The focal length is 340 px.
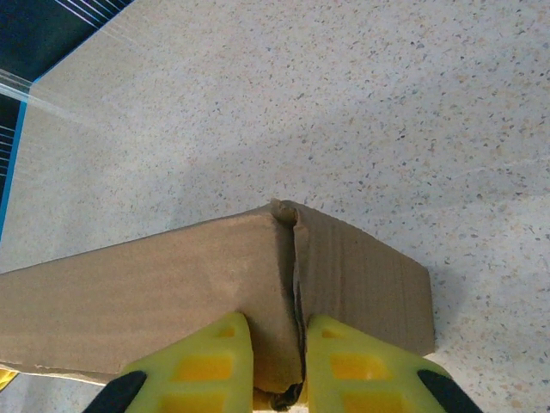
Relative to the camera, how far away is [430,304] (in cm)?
20.2

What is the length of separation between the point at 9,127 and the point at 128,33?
0.471m

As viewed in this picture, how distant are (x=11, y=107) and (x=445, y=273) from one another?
96.2cm

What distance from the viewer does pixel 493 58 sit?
21.4cm

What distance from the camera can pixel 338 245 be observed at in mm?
109

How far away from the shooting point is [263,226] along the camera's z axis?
3.60 inches

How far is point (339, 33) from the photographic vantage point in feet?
0.945

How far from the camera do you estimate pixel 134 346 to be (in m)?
0.116

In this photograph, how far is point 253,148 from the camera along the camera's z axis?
31.9 cm

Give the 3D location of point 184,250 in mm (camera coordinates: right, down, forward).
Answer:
(-30, 13, 110)

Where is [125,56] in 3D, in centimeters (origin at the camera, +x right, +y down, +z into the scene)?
(-23.1, -23.5, 51.2)

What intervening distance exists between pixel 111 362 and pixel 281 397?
72 mm

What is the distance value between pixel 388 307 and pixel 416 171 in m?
0.121

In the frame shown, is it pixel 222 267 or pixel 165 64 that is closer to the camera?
pixel 222 267

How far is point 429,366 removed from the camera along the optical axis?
65mm

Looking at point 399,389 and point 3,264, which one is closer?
point 399,389

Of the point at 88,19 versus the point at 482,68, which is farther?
the point at 88,19

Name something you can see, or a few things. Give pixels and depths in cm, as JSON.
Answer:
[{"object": "box", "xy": [129, 292], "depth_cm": 12.3}]
